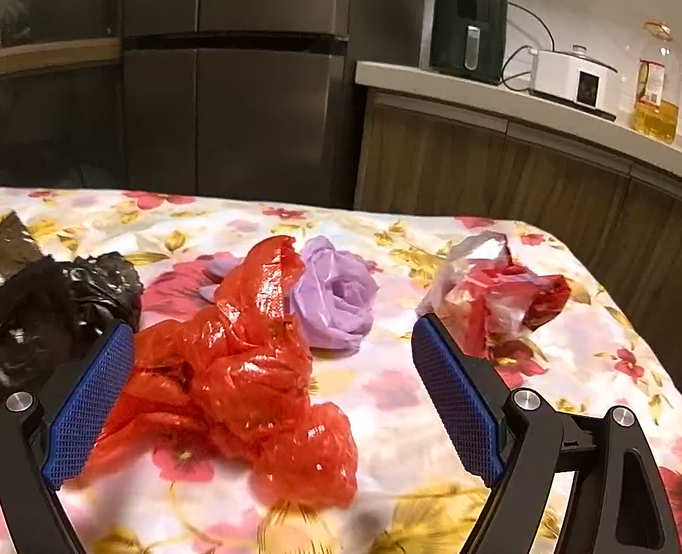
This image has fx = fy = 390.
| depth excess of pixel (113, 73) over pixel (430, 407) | 750mm |
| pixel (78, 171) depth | 1008mm |
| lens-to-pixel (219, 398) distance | 135mm |
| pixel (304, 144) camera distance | 772mm |
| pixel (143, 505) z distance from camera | 128mm |
